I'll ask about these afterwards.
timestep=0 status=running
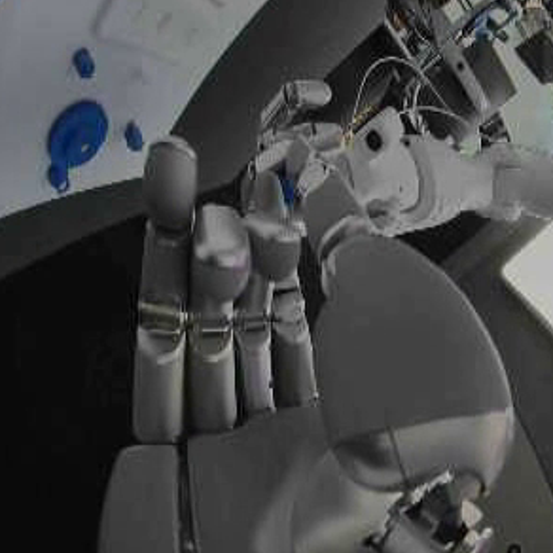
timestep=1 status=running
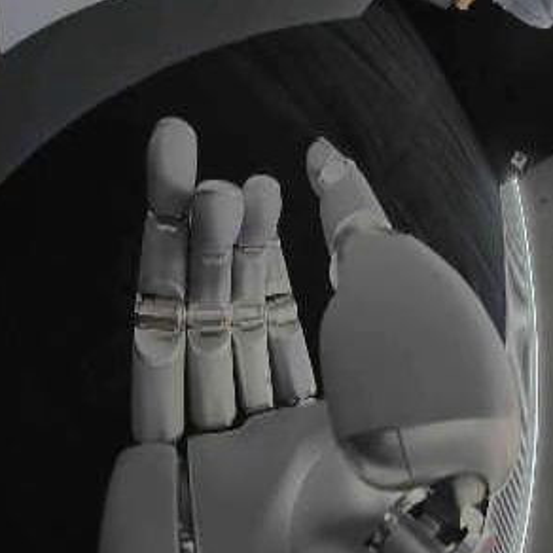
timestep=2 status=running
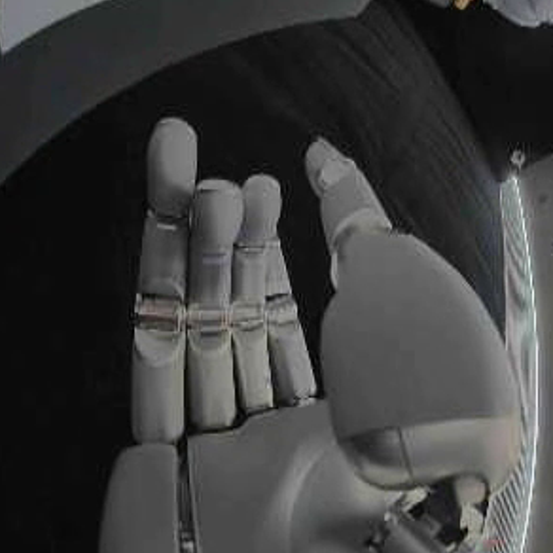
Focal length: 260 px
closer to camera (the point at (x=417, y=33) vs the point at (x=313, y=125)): The point at (x=313, y=125)
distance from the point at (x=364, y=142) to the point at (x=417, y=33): 1658 mm
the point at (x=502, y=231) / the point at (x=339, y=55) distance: 2026 mm
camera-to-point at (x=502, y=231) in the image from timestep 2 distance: 1727 mm
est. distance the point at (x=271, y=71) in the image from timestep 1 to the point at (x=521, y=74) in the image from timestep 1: 2385 mm
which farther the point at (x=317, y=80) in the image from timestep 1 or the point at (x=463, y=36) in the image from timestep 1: The point at (x=463, y=36) in the image from timestep 1
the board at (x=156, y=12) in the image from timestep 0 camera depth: 151 mm
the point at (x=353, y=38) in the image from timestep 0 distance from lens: 488 mm
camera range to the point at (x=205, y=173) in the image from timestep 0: 567 mm
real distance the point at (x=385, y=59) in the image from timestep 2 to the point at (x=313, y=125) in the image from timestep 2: 838 mm
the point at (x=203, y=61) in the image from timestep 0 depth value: 256 mm
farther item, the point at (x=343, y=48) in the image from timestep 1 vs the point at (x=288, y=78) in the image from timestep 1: The point at (x=343, y=48) in the image from timestep 1
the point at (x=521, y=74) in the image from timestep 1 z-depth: 1264 mm
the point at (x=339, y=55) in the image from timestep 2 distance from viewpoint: 948 mm
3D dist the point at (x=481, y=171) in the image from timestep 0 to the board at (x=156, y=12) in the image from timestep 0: 405 mm
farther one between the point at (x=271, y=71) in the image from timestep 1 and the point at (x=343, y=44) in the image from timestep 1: The point at (x=343, y=44) in the image from timestep 1
